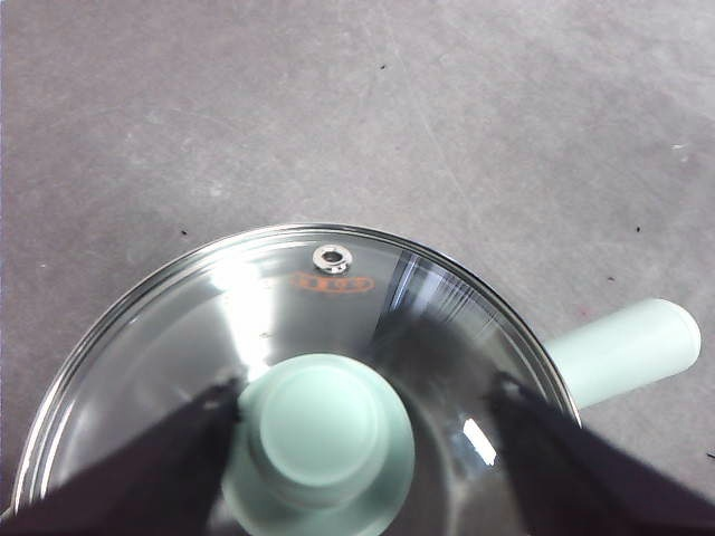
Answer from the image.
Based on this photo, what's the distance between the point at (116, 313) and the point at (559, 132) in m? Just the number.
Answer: 0.373
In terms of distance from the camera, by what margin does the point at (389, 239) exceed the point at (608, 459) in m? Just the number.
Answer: 0.094
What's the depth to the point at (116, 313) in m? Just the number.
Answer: 0.156
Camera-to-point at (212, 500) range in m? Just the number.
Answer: 0.106
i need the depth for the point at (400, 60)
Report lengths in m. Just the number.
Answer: 0.443
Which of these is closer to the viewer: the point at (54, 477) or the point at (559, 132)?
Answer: point at (54, 477)
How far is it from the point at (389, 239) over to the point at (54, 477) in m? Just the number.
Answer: 0.119
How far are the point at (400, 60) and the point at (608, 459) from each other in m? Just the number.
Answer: 0.419
